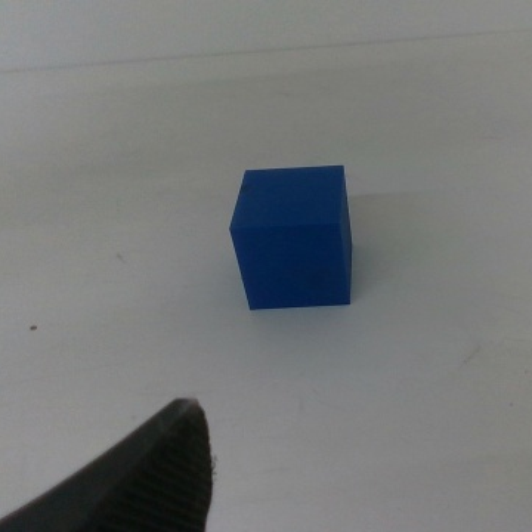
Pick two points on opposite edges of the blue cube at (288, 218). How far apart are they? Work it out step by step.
True size ≈ 6.9 cm
Opposite edges: (286, 169), (294, 307)
Apparent size = √((294 − 286)² + (307 − 169)²) = 138 px
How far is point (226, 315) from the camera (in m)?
0.335
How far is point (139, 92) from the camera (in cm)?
55.7
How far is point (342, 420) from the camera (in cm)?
27.8
